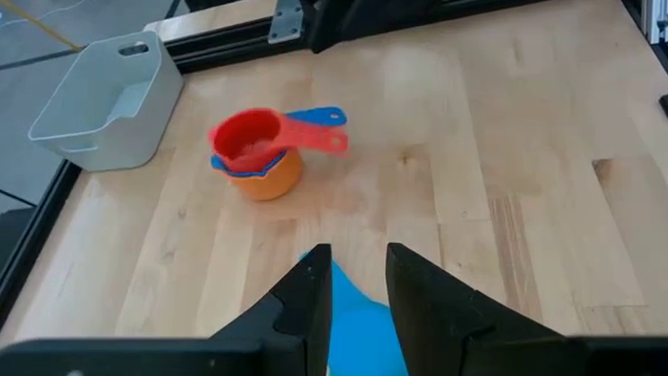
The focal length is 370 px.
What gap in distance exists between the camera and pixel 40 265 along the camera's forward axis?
443mm

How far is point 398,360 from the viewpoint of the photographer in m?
0.254

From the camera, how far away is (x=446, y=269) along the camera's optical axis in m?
0.316

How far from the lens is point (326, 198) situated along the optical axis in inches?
15.29

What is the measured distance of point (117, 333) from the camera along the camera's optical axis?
0.364 metres

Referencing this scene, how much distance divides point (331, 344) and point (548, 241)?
198mm

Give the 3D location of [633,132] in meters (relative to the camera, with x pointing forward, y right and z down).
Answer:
(0.341, 0.274, -0.051)

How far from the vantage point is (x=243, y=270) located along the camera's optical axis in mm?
366

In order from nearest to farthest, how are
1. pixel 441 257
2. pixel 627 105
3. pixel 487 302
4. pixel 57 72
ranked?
pixel 487 302 → pixel 441 257 → pixel 627 105 → pixel 57 72

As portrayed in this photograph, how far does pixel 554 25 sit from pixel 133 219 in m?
0.554

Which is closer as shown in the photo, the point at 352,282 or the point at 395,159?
the point at 352,282

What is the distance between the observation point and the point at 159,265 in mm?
397

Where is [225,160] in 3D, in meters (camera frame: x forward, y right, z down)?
(0.363, -0.108, -0.027)

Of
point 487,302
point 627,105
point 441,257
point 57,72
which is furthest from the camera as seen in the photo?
point 57,72

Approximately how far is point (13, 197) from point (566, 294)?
2536mm

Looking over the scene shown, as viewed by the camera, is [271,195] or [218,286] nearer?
[218,286]

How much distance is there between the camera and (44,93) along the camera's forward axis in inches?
97.15

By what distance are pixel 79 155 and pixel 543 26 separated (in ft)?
1.970

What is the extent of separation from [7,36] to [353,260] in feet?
14.099

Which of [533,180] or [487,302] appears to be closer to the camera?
[487,302]

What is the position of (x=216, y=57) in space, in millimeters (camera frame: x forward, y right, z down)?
(559, -180, -198)

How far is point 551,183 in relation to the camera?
1.094 feet

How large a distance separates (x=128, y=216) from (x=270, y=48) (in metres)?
0.303
